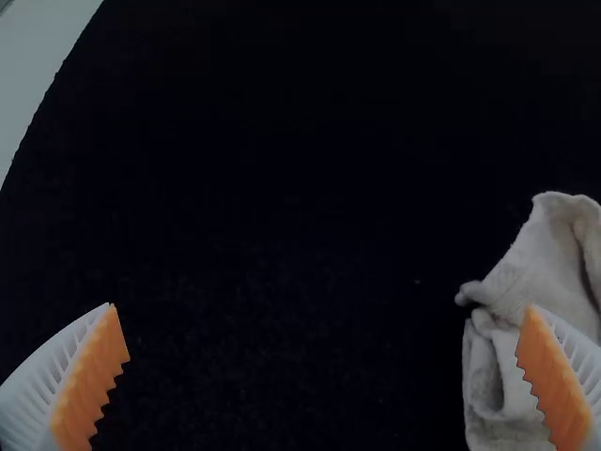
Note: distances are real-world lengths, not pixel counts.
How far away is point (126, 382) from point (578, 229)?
10.96 inches

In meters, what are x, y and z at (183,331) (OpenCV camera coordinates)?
(-0.084, 0.056, 0.288)

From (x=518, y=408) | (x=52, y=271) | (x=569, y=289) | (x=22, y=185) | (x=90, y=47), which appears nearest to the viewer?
(x=518, y=408)

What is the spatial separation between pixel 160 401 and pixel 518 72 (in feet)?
1.452

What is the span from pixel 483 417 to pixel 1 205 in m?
0.366

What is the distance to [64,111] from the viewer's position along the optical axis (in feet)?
1.289

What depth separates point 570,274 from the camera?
0.862ft

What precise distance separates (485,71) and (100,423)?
1.468ft

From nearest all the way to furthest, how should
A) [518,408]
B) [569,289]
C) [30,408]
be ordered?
[30,408], [518,408], [569,289]

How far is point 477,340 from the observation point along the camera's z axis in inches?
10.14

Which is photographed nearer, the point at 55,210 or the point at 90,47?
the point at 55,210

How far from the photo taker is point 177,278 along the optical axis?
0.307 meters

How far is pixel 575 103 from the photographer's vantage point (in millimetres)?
456

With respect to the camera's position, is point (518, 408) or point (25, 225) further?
point (25, 225)

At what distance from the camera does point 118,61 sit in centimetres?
43.8

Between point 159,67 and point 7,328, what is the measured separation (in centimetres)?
27.6

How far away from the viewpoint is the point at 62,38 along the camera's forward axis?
47.4 centimetres

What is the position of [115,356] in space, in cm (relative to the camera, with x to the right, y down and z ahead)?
(-5.4, 3.1, 11.8)

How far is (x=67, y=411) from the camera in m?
0.089

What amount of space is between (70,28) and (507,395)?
1.848 feet

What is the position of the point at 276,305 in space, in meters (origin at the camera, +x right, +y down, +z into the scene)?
(-0.030, 0.042, 0.303)

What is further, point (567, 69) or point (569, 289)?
point (567, 69)

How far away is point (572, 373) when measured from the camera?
98mm
